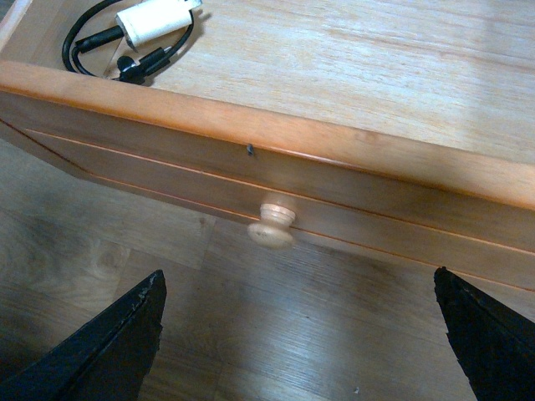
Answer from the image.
Prompt: If someone slid the drawer at x=350, y=146 over to the knob at x=272, y=226, would it travel up or down in the frame?
Response: down

Prompt: What lateral direction in this image must the charger at x=158, y=22 travel to become aligned with the gripper?
Response: right

Prompt: Relative to the charger at x=158, y=22, tell me if the knob at x=272, y=226 is right or left in the image.
Response: right

Prompt: To line up sideways with the drawer at x=350, y=146, should the gripper move to the left or to the right?
Response: right

